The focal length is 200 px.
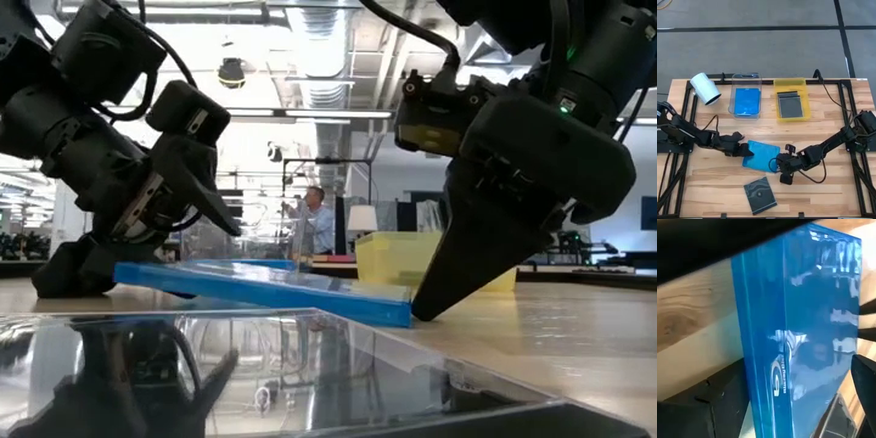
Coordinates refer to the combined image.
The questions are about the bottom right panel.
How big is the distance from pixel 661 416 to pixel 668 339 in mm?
35

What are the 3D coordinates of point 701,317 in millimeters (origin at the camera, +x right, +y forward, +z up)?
(-25, 79, 4)

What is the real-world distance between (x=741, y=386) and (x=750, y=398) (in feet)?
0.050

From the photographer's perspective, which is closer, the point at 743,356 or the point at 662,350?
the point at 662,350

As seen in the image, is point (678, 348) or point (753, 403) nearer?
point (678, 348)

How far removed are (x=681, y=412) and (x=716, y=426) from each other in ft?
0.069

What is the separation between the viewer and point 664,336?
7.0cm

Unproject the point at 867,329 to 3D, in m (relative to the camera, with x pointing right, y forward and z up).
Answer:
(0.121, 0.225, -0.001)

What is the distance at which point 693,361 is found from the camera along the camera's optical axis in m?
0.079

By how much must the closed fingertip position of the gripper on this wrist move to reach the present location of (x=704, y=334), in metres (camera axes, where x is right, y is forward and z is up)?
(-0.046, -0.027, 0.018)

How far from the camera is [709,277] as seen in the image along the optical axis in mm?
78

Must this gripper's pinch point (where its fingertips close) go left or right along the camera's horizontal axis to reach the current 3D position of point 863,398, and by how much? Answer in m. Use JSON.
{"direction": "right", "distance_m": 0.024}

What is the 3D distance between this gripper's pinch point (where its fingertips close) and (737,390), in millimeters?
42

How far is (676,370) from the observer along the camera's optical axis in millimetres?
75

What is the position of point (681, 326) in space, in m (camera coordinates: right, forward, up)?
(-0.030, 0.074, 0.001)

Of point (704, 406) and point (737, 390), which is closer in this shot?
point (704, 406)

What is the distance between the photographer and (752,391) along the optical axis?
0.311 ft

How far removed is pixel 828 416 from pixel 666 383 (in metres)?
0.162

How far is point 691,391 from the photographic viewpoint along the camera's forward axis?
6.8cm

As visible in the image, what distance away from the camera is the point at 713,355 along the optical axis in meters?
0.085

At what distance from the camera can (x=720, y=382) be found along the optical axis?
7.4 cm

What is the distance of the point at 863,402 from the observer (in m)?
0.088
